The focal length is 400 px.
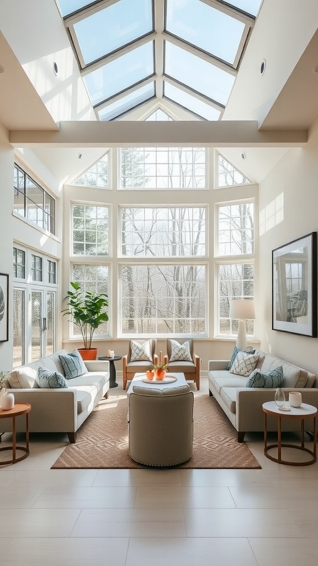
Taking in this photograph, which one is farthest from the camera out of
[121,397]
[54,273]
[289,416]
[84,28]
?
[54,273]

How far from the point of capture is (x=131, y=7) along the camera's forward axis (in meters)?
5.12

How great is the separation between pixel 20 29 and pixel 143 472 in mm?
4206

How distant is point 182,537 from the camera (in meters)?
2.64

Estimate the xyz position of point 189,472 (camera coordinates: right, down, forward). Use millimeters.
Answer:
(278, 1721, 3668)

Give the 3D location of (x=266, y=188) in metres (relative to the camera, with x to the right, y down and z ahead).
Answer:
(1.94, -1.70, 7.29)

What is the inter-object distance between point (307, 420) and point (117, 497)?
2.31 meters

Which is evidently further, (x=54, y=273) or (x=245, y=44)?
(x=54, y=273)

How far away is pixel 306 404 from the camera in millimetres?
4242

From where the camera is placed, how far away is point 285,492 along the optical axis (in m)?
3.27

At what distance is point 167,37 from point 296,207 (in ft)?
10.2

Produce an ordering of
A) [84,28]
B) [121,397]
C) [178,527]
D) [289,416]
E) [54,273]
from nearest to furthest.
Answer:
1. [178,527]
2. [289,416]
3. [84,28]
4. [121,397]
5. [54,273]

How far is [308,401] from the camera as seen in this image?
174 inches

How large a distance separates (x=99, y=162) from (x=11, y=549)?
24.1 ft

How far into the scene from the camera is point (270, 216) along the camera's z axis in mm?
7004

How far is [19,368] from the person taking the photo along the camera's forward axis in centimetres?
469

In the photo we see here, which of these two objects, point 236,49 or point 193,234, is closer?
point 236,49

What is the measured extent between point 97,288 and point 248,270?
3.13 metres

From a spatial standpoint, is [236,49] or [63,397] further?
[236,49]

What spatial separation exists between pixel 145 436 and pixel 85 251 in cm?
533

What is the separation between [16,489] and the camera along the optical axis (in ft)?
11.0

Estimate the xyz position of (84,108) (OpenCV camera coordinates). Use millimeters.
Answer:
(-1167, -2746, 6352)

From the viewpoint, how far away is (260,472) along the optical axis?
3.66 m
